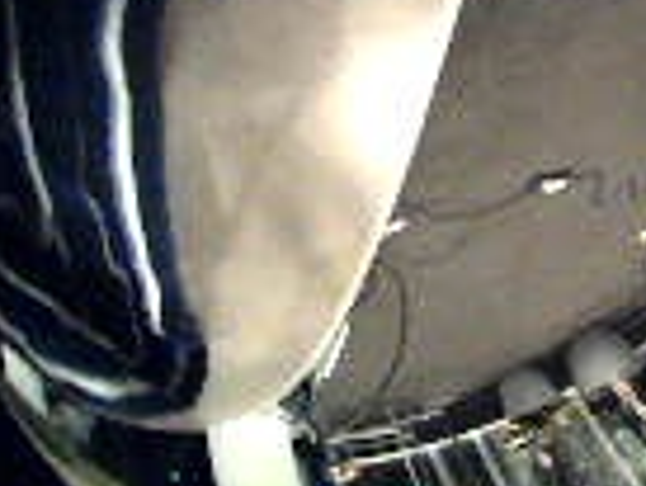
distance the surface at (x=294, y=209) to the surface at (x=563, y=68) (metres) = 1.02
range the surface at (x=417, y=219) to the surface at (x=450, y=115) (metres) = 0.42
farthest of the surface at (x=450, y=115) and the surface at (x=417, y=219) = surface at (x=417, y=219)
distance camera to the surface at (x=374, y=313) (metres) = 1.77
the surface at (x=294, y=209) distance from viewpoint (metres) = 0.10
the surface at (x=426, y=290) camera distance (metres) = 1.61
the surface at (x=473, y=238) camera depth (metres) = 1.34
